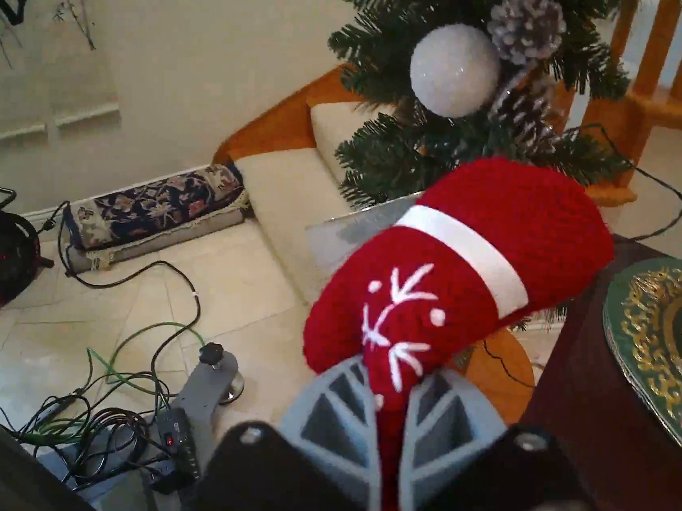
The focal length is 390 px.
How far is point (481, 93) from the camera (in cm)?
28.0
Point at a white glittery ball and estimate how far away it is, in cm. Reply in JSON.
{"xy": [455, 69], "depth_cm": 26.8}
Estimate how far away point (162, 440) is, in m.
0.740
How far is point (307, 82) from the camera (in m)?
1.677
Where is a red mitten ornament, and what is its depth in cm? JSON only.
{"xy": [444, 270], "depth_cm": 9.5}
